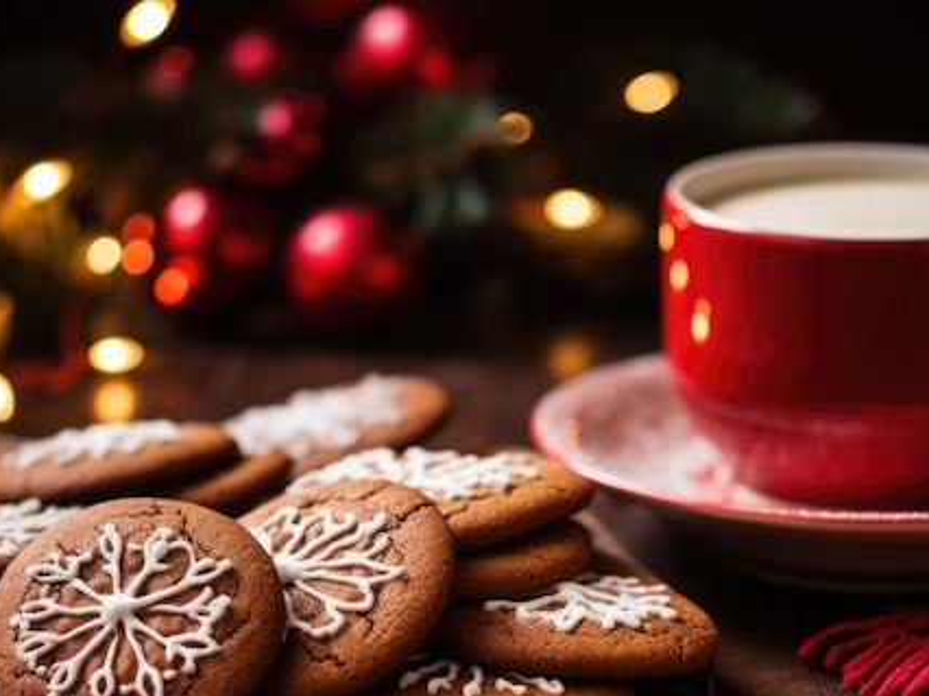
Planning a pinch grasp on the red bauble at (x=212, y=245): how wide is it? Approx. 36 millimetres
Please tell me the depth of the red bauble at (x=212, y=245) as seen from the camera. Approx. 772 millimetres
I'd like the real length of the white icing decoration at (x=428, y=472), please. Approx. 52 millimetres
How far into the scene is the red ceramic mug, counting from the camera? Approx. 534 millimetres
